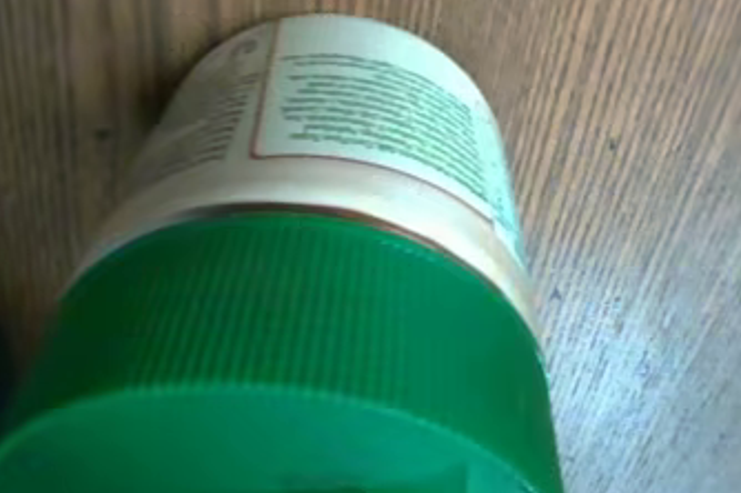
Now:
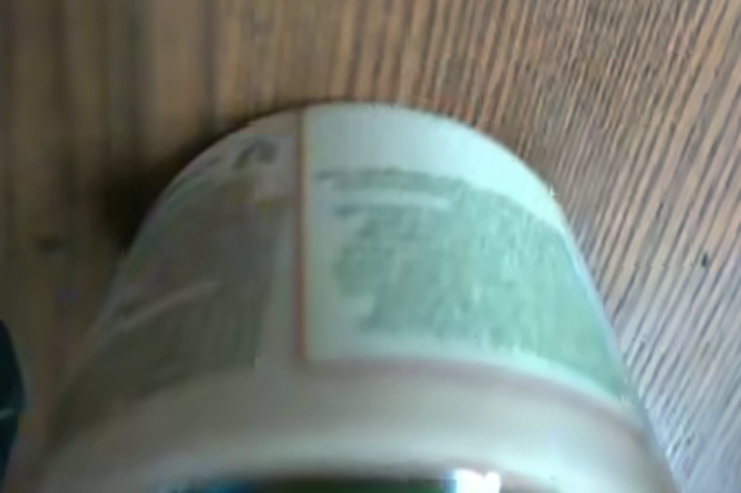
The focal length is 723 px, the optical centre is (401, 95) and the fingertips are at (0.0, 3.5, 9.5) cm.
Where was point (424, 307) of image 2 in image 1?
[336, 129]
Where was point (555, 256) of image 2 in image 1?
[453, 116]
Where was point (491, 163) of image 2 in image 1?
[418, 55]
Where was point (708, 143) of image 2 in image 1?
[604, 45]
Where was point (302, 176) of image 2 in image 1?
[271, 59]
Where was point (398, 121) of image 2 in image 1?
[349, 24]
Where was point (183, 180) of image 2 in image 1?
[194, 72]
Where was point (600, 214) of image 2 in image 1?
[522, 104]
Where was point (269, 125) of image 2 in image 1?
[257, 30]
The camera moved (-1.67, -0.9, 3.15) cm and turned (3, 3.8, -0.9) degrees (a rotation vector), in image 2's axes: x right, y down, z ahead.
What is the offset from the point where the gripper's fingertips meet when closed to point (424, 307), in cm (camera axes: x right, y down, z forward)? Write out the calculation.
Same point in image 1: (336, 129)
Lens distortion: small
Corrected for the turn = (336, 129) rotated by (-3, -3.8, 0.9) degrees = (286, 166)
Disparity in y = 166 - 307 = -141 px
Pixels from centre = 166 - 95 = 71 px
Depth = (focal length · move down - pixels from centre · move ahead) / disparity = (723 · (-0.9) - 71 · 3.15) / (-141) = (-650.7 - 223.65) / (-141) = -874.35 / (-141) = 6.2 cm
Right of the camera = (x - centre x) · depth / focal length = (424 - 401) · 6.2 / 723 = 0.2 cm
Down from the camera = (y - centre y) · depth / focal length = (307 - 95) · 6.2 / 723 = 1.8 cm
Offset = (right, down, depth) - fingertips = (0.2, 1.8, 6.2) - (0.0, 3.5, 9.5) = (0.2, -1.7, -3.3) cm
Would the fingertips close on that exact spot? no
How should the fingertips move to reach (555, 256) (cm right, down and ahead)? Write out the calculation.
Same point in image 1: (453, 116)
Lens distortion: small
Corrected for the turn = (453, 116) rotated by (-3, -3.8, 0.9) degrees = (404, 154)
Disparity in x = 404 - 555 = -151 px
Pixels from centre = 404 - 401 = 3 px
Depth = (focal length · move right - pixels from centre · move ahead) / disparity = (723 · (-1.67) - 3 · 3.15) / (-151) = (-1207.41 - 9.45) / (-151) = -1216.86 / (-151) = 8.1 cm
Right of the camera = (x - centre x) · depth / focal length = (555 - 401) · 8.1 / 723 = 1.7 cm
Down from the camera = (y - centre y) · depth / focal length = (256 - 95) · 8.1 / 723 = 1.8 cm
Offset = (right, down, depth) - fingertips = (1.7, 1.8, 8.1) - (0.0, 3.5, 9.5) = (1.7, -1.7, -1.4) cm
Would the fingertips close on that exact spot? no
